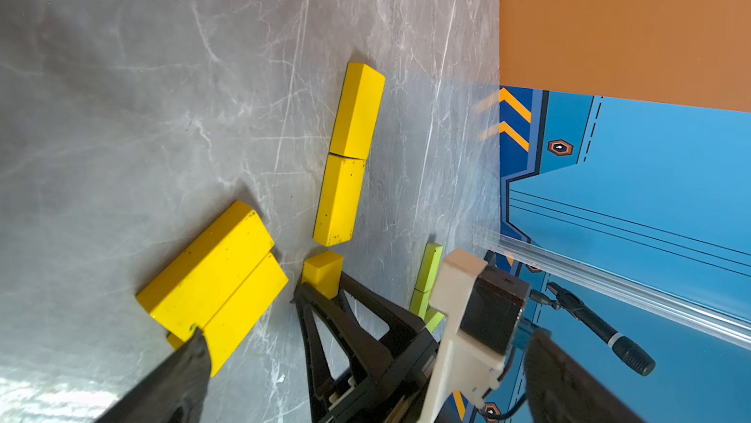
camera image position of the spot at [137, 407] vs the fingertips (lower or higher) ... lower
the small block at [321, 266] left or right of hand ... left
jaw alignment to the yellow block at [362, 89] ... 0 cm to the left, then 3 cm up
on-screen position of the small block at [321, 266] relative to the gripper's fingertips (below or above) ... above
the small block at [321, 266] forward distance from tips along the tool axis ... 11 cm
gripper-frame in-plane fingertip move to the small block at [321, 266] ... 3 cm to the left, then 7 cm down
